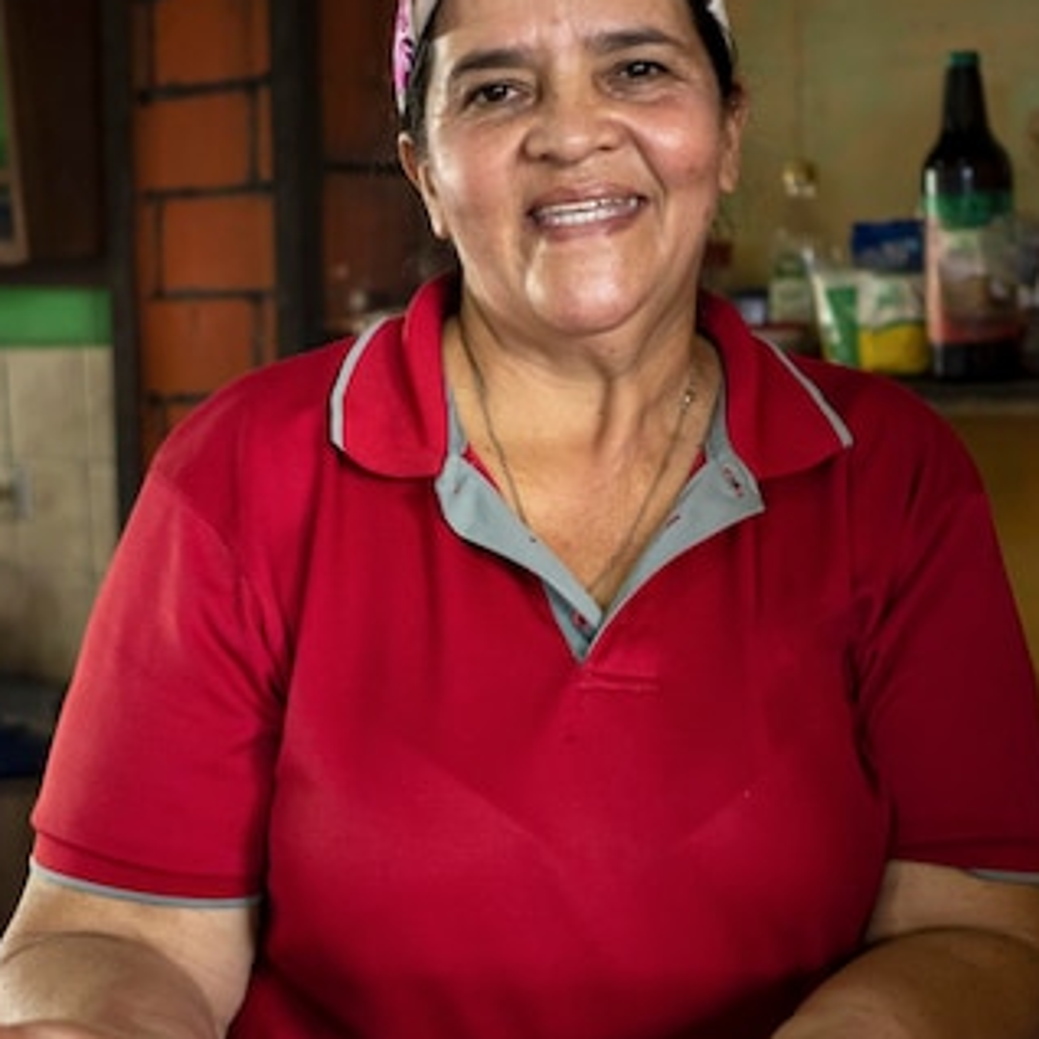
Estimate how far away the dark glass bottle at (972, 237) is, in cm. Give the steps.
Endpoints: (961, 50), (976, 381)
True span: about 37.0 cm
Apparent span = sqrt((976 - 961)^2 + (381 - 50)^2) = 331 px
Focal length: about 2380 px
Depth = focal length * true span / apparent span = 2380 * 37.0 / 331 = 266.0 cm
